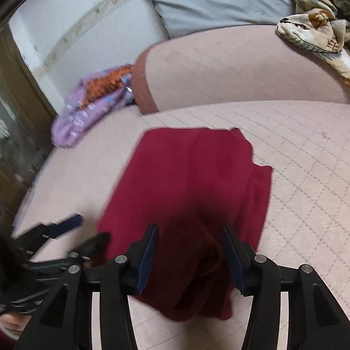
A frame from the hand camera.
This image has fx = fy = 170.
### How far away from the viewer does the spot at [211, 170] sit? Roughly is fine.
approx. 7in

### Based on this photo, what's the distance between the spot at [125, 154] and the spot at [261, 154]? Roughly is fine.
approx. 11in

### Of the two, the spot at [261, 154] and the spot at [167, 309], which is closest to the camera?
the spot at [167, 309]

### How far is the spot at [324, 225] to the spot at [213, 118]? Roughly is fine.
approx. 12in

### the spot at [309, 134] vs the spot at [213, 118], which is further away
the spot at [213, 118]

